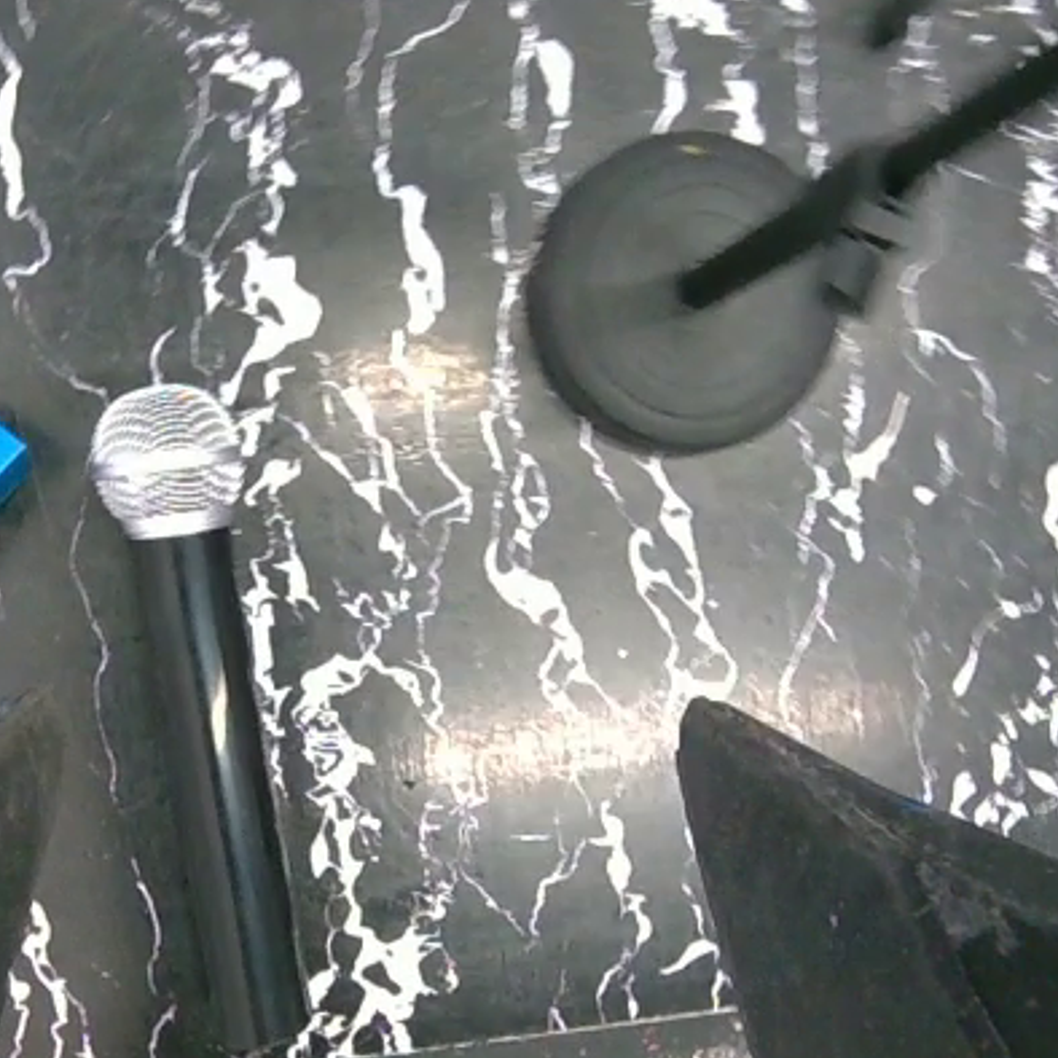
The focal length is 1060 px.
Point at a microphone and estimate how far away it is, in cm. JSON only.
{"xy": [167, 447], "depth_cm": 33.9}
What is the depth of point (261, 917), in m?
0.37
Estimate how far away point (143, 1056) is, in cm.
40.5
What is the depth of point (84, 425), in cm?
38.2
